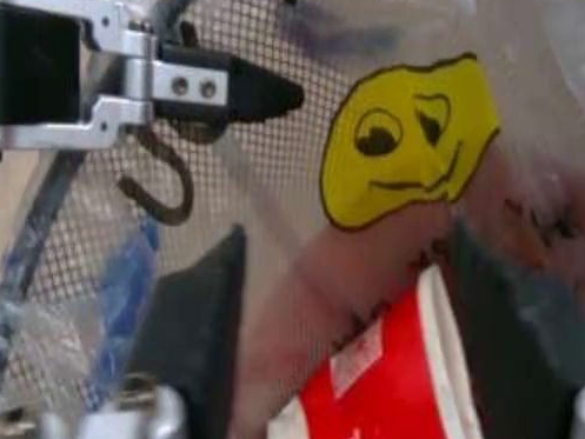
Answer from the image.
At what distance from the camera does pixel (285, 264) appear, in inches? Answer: 10.0in.
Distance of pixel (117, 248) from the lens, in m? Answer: 0.209m.
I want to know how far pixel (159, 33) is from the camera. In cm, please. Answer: 19.6cm.
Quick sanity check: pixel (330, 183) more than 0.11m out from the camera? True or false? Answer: True.
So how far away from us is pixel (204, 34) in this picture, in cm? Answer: 20.3cm.
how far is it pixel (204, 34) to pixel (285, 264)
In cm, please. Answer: 8.5cm.
